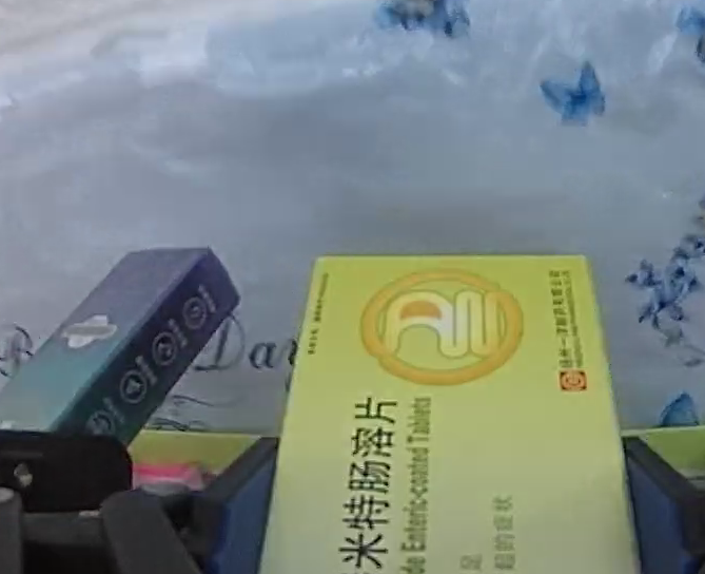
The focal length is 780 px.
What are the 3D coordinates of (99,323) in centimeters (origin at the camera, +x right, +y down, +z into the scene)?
(-7.2, 1.0, 21.5)

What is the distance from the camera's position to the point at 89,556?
0.287 feet

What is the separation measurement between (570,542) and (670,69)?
158 mm

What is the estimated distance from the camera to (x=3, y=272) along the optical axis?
0.333 metres

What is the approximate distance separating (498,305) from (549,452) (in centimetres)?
3.7

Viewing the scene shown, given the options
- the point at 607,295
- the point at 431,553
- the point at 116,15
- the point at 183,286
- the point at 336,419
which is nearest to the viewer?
the point at 431,553

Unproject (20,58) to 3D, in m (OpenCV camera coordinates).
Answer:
(-0.151, -0.100, 0.319)

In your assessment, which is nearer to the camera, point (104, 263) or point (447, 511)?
point (447, 511)

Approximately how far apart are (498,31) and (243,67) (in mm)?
89

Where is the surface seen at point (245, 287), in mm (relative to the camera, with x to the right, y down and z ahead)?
(-40, 0, 292)

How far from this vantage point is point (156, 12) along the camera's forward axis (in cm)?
29.1

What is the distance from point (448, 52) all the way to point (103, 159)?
142 millimetres

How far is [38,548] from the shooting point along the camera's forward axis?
0.085 meters

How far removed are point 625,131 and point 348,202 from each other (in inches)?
3.75

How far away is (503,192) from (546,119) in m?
0.028

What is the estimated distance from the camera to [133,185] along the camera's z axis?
0.962 feet

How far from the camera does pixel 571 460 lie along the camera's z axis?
12.8 centimetres

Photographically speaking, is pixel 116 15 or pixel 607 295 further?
pixel 116 15

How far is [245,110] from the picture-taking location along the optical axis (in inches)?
10.51

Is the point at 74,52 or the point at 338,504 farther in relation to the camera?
the point at 74,52

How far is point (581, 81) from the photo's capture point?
227 mm

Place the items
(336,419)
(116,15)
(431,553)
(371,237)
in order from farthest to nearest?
(116,15) → (371,237) → (336,419) → (431,553)

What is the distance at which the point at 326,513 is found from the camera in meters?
0.127
